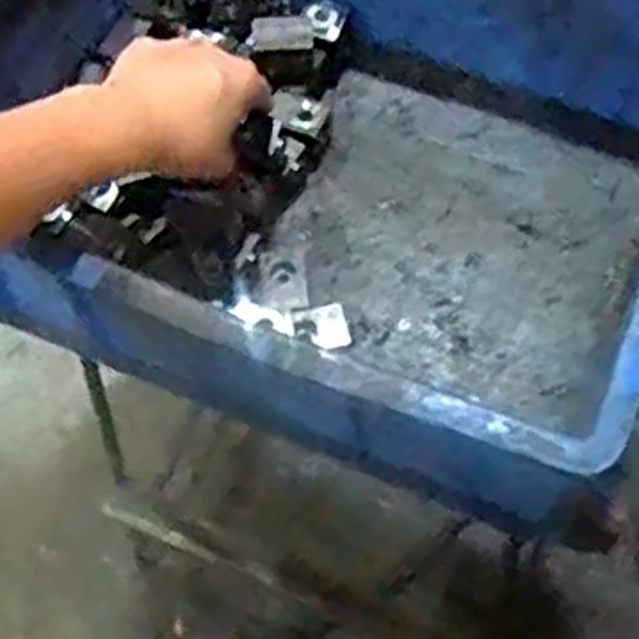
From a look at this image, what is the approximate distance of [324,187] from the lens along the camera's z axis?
0.664 m

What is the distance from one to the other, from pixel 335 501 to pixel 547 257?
27.25 inches

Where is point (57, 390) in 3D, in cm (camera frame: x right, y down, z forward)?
(-35.9, 9.8, 143.1)

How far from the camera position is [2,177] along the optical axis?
1.390ft

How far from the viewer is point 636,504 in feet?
4.060

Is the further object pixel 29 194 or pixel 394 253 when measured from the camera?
pixel 394 253

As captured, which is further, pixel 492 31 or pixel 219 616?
pixel 219 616

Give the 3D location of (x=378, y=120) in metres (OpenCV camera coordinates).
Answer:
(0.039, -0.133, 0.689)

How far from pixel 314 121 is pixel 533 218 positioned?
0.151 m

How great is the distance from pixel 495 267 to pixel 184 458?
0.701 m

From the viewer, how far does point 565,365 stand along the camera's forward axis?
595mm

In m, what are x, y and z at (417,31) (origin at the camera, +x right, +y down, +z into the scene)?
(0.064, -0.188, 0.675)

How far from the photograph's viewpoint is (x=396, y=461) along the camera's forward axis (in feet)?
1.871

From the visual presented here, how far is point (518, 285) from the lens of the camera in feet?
2.051

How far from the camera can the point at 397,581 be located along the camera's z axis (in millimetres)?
1230

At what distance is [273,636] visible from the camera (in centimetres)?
122.7

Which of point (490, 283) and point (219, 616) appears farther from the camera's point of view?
point (219, 616)

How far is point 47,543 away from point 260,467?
27.7 centimetres

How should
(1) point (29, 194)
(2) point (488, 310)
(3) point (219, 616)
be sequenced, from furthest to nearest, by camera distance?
(3) point (219, 616) → (2) point (488, 310) → (1) point (29, 194)

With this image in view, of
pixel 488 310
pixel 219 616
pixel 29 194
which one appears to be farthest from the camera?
pixel 219 616

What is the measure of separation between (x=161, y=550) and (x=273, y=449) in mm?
180

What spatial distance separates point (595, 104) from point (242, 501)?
2.455ft

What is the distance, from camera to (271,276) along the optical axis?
61.0cm
